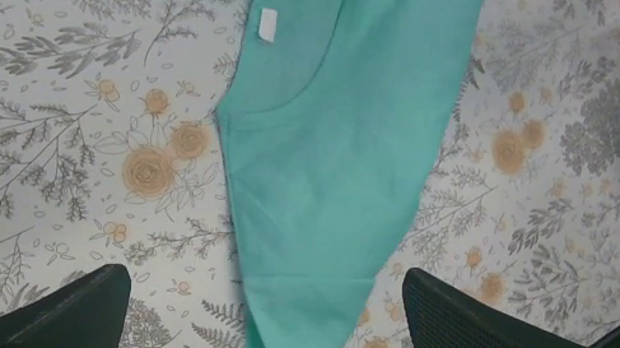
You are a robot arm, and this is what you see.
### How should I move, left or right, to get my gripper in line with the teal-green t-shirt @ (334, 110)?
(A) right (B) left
A

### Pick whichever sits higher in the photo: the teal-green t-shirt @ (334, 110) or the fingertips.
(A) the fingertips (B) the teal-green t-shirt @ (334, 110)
B

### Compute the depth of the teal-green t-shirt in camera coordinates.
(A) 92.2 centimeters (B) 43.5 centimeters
B

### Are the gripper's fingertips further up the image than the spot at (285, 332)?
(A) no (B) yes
B

